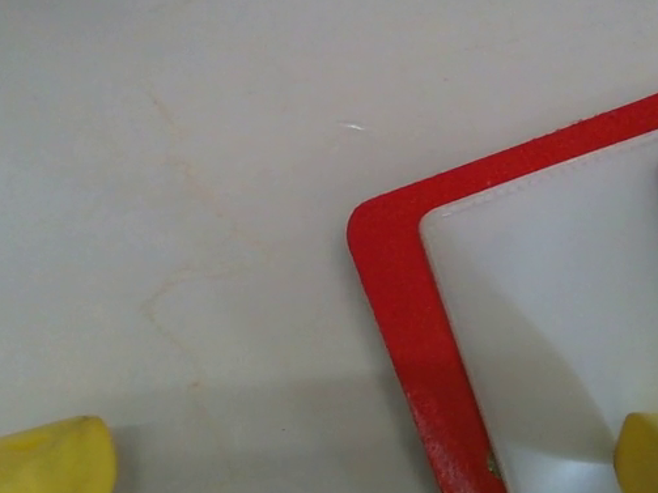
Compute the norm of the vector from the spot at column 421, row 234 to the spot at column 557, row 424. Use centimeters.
Approximately 4.6cm.

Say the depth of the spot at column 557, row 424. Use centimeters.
Approximately 9.8cm.

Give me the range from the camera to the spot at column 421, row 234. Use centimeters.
Approximately 9.6cm.

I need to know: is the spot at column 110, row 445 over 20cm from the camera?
No.

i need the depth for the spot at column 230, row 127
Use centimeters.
Approximately 9.7cm.

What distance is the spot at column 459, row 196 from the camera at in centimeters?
Approximately 9.4cm.

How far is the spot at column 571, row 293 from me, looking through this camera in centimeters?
Approximately 9.5cm.

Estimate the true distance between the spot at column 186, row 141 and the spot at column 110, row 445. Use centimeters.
Approximately 5.8cm.

